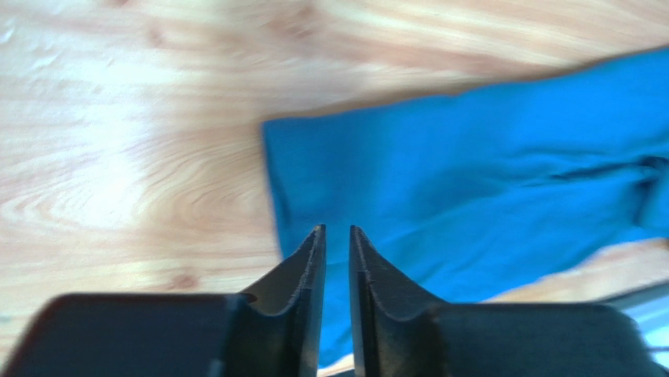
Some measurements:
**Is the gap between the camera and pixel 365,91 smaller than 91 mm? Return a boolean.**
false

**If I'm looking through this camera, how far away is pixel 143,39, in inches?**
6.4 in, roughly.

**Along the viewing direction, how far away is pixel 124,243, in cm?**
Pixel 124,243 sits about 19.0 cm away.

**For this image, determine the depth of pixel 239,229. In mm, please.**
Around 215 mm.

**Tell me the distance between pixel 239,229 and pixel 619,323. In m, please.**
0.205 m or so.

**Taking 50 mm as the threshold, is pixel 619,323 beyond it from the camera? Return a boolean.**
false

